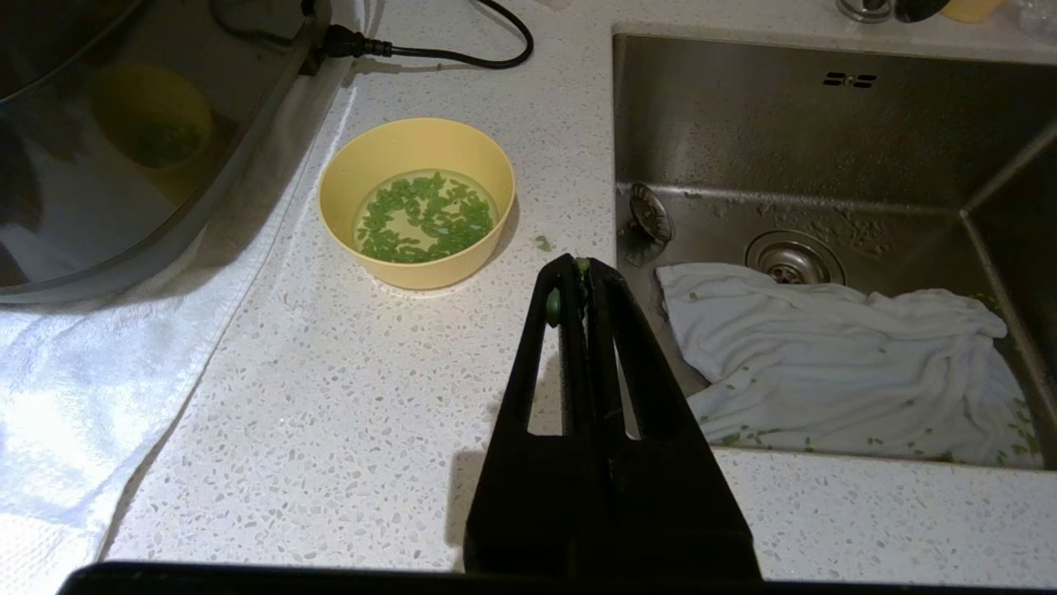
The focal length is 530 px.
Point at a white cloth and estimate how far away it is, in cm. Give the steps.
Pixel: (833, 355)
Endpoints: (679, 351), (1015, 376)
Apparent size = √((1015 − 679)² + (376 − 351)²) = 337 px
Real size ≈ 30.4 cm
Depth = focal length × real size / apparent size = 530 × 30.4 / 337 = 47.8 cm
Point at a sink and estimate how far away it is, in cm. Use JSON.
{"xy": [827, 140], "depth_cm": 52.1}
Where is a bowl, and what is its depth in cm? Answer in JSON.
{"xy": [417, 278], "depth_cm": 31.9}
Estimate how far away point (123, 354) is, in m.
0.33
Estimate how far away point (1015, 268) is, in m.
0.51
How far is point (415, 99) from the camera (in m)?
0.41
